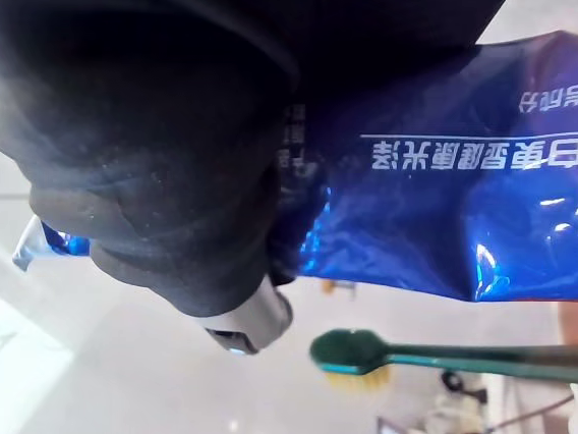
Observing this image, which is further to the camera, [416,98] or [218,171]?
[416,98]

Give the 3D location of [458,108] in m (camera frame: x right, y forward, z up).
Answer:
(0.046, 0.085, 0.029)

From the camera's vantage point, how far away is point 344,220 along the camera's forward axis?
9.7cm

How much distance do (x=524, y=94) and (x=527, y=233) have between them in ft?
0.12

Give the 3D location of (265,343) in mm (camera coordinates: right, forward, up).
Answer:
(-9, 114, -48)

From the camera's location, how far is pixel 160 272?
3.07 inches

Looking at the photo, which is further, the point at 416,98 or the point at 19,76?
the point at 416,98

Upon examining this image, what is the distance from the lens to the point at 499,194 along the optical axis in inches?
3.23

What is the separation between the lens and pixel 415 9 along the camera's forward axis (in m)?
0.08

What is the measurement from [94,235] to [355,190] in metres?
0.07

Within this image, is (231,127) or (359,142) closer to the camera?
(231,127)

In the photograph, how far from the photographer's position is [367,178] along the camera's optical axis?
93 mm

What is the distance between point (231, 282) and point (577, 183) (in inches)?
3.63

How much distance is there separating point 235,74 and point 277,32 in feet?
0.04

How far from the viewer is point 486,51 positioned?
0.09 m

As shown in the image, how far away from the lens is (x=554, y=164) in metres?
0.08

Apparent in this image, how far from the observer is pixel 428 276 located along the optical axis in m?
0.09

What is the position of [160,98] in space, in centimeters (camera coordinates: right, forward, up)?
(-2.2, 5.4, 2.0)

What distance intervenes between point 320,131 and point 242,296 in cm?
5.6

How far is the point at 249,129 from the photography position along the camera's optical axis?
2.68 inches
